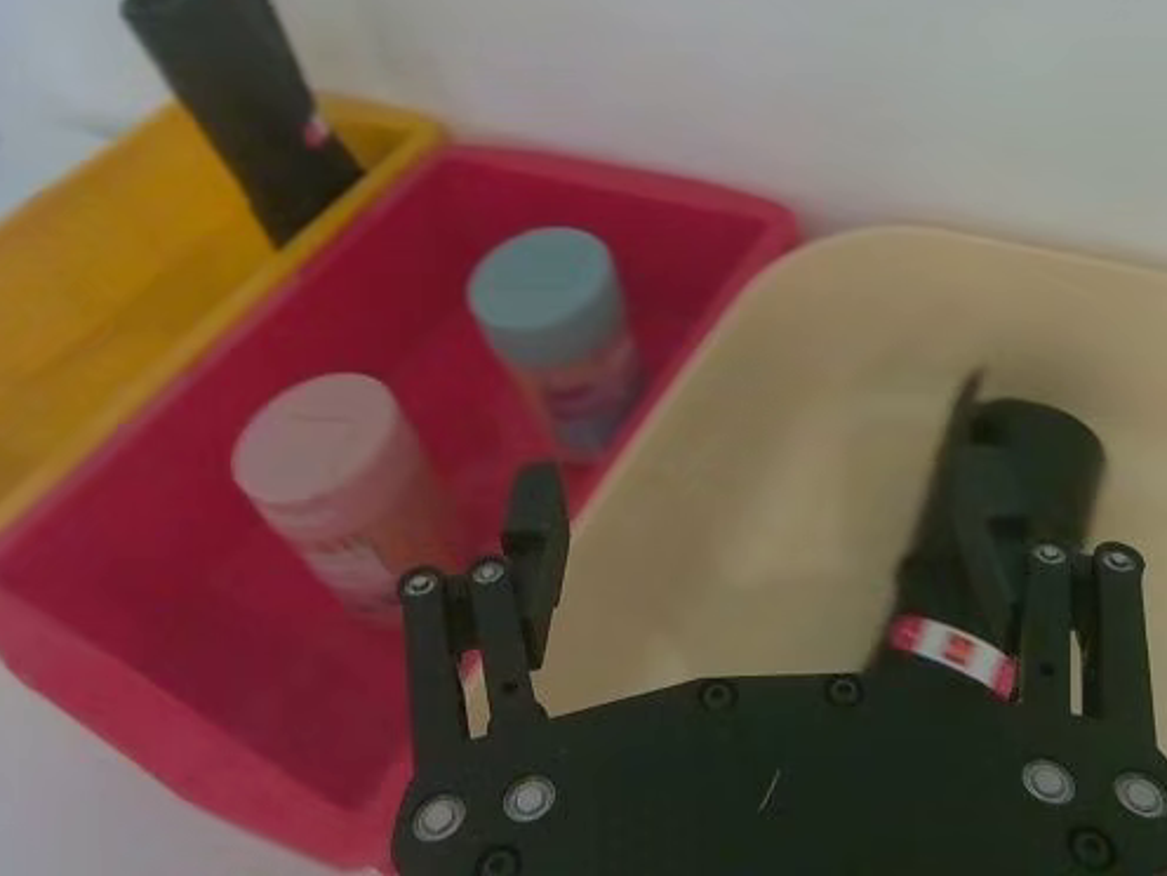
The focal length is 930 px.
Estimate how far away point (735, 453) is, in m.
0.311
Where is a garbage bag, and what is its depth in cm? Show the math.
Position in the image: (238, 76)
Edge pixels: (198, 124), (296, 59)
Span in the image = √((296 - 198)² + (124 - 59)²) = 118 px
Real span ≈ 4.5 cm
Depth = focal length · real span / span in the image = 930 · 4.5 / 118 = 35.5 cm
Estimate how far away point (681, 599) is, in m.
0.293
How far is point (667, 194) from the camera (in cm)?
35.7
